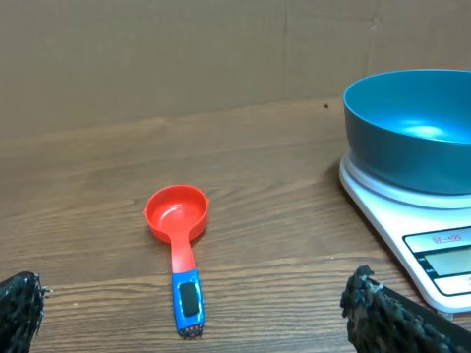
**If the goal is to get the white scale at 444,231 farther from the photo's vertical midline, should I tap its left or right side?**
left

**Pushing the blue bowl at 429,114 rightward: does that bring it nearer the image centre?**
no

